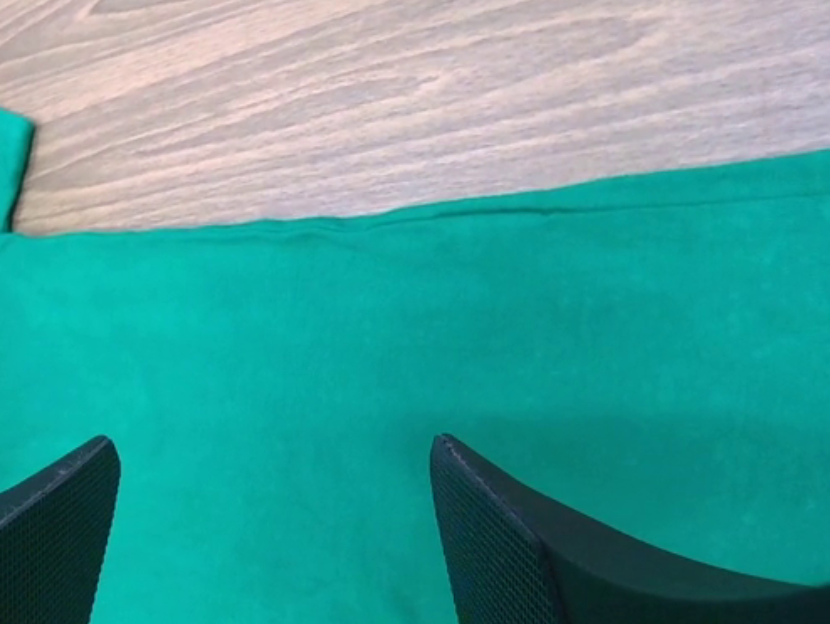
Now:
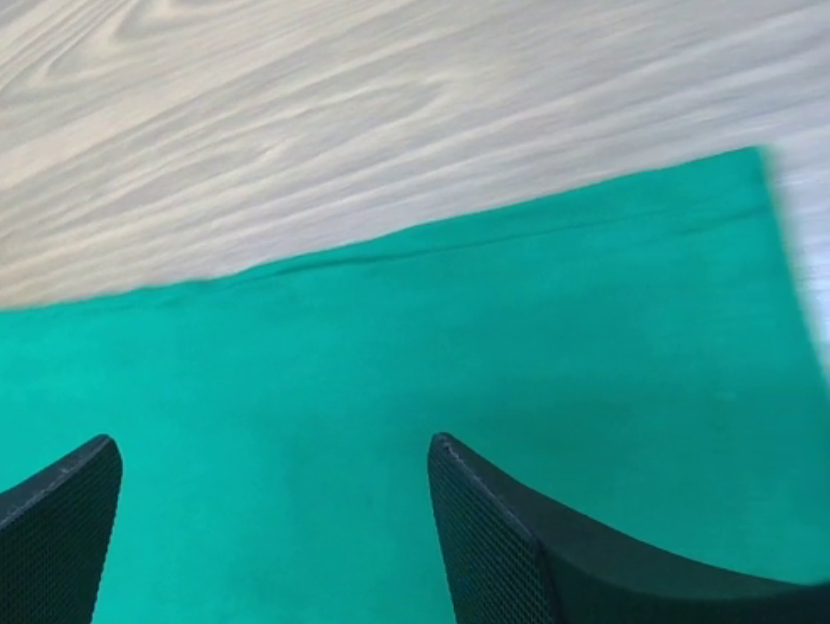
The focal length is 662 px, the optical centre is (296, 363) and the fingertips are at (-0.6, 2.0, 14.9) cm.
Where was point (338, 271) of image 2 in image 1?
[507, 220]
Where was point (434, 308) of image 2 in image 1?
[618, 272]
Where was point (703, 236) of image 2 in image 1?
out of view
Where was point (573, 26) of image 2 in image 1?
out of view
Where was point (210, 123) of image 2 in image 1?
[364, 45]
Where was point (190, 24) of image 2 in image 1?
out of view
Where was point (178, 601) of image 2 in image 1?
[266, 562]
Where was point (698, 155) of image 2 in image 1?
out of view
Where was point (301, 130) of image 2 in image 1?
[475, 60]
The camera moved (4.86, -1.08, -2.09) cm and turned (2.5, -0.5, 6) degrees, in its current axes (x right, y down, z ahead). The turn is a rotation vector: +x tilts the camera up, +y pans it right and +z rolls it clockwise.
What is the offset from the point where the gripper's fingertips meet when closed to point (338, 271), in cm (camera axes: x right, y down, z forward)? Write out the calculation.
Match in image 1: (507, 220)
Lens distortion: small
With the camera's turn undone = (507, 220) rotated by (-2.5, 0.5, -6) degrees = (497, 228)
Parallax in x = 497 - 338 = 159 px
Pixels from centre = 497 - 296 = 201 px
Depth = (focal length * move right - pixels from centre * move ahead) / parallax = (662 * 4.86 - 201 * (-2.09)) / 159 = (3217.32 - (-420.09)) / 159 = 3637.41 / 159 = 22.9 cm
Right of the camera = (x - centre x) * depth / focal length = (338 - 296) * 22.9 / 662 = 1.5 cm
Down from the camera = (y - centre y) * depth / focal length = (271 - 363) * 22.9 / 662 = -3.2 cm
From the fingertips = (right, down, depth) - fingertips = (1.5, -3.2, 22.9) - (-0.6, 2.0, 14.9) = (2.1, -5.2, 8.0) cm
If I closed now, would that point be between the fingertips? no
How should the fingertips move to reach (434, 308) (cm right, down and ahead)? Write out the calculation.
Match in image 1: (618, 272)
Lens distortion: small
With the camera's turn undone = (618, 272) rotated by (-2.5, 0.5, -6) degrees = (613, 268)
Parallax in x = 613 - 434 = 179 px
Pixels from centre = 613 - 296 = 317 px
Depth = (focal length * move right - pixels from centre * move ahead) / parallax = (662 * 4.86 - 317 * (-2.09)) / 179 = (3217.32 - (-662.53)) / 179 = 3879.85 / 179 = 21.7 cm
Right of the camera = (x - centre x) * depth / focal length = (434 - 296) * 21.7 / 662 = 4.5 cm
Down from the camera = (y - centre y) * depth / focal length = (308 - 363) * 21.7 / 662 = -1.8 cm
From the fingertips = (right, down, depth) - fingertips = (4.5, -1.8, 21.7) - (-0.6, 2.0, 14.9) = (5.1, -3.8, 6.8) cm
If I closed now, would that point be between the fingertips? no
